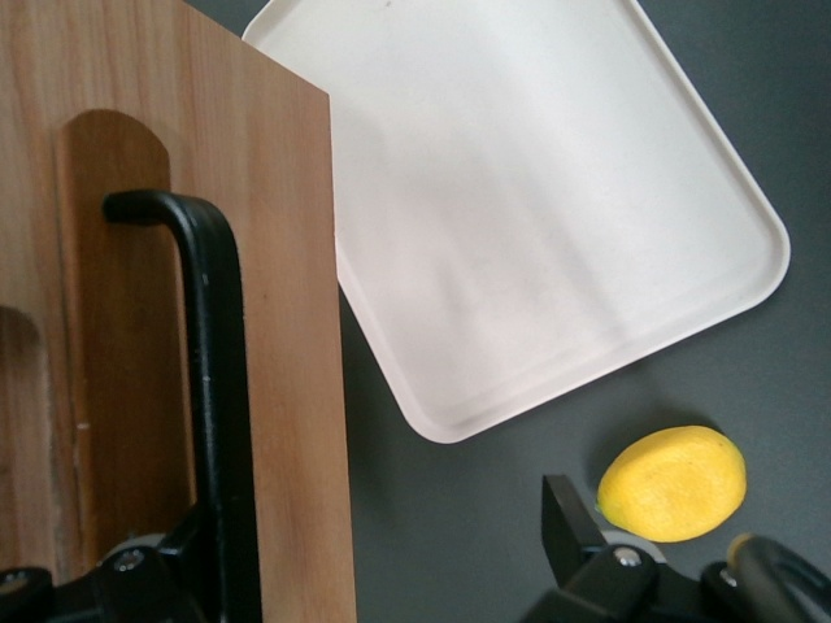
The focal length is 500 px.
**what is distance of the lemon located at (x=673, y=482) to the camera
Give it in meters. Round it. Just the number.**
0.27

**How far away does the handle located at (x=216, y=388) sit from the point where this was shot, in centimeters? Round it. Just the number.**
12

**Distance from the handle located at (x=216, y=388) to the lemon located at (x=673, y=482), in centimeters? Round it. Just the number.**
26

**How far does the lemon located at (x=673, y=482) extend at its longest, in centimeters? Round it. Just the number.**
8

